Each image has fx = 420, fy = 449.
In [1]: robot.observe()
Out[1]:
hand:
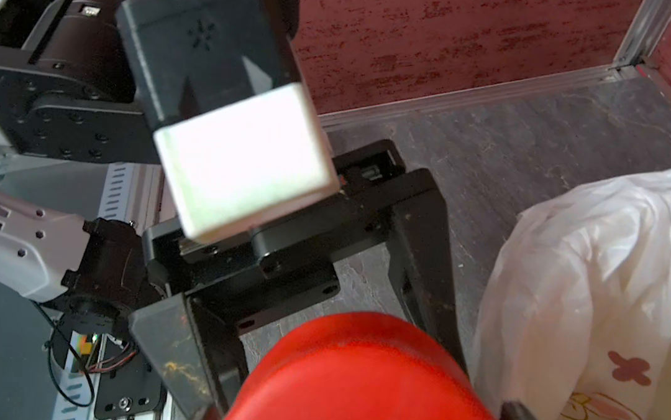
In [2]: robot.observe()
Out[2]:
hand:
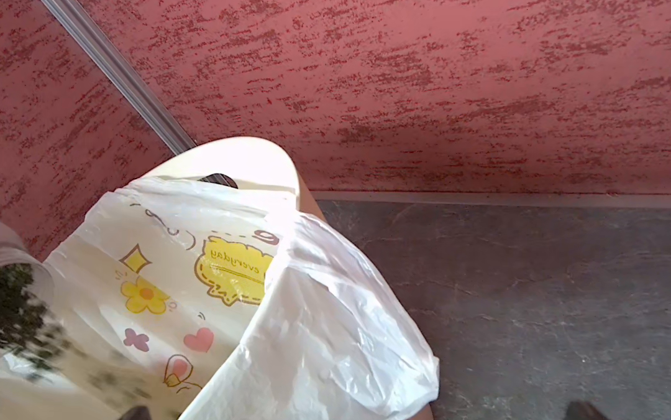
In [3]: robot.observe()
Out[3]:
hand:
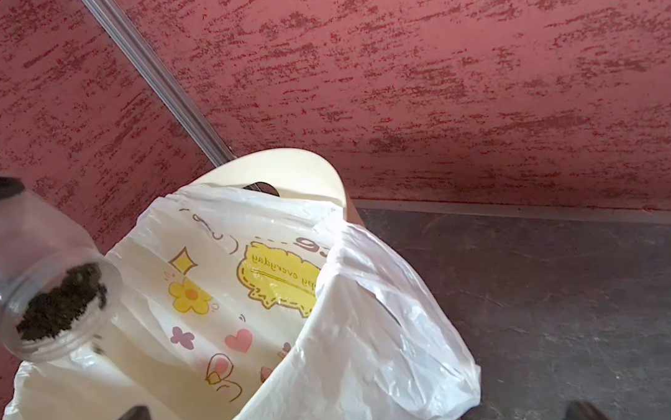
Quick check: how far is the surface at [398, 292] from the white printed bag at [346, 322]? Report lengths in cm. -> They're about 2.9 centimetres apart.
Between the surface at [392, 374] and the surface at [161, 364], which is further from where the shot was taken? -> My answer is the surface at [161, 364].
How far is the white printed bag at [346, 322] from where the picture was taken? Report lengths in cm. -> I'd estimate 20.9 centimetres.
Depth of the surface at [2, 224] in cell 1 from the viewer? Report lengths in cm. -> It's 33.4 centimetres away.
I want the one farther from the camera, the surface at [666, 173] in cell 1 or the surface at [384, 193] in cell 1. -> The surface at [666, 173] in cell 1 is farther.
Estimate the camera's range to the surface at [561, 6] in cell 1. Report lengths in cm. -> The depth is 59.9 centimetres.
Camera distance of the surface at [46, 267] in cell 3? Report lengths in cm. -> The depth is 24.4 centimetres.
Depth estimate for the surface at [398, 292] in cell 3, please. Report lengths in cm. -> Its depth is about 20.9 centimetres.
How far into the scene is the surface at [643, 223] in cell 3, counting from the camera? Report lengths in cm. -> About 46.8 centimetres.
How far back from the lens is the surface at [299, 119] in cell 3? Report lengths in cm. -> 71.1 centimetres from the camera.
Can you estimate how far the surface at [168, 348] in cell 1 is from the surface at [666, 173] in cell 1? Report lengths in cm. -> 24.2 centimetres
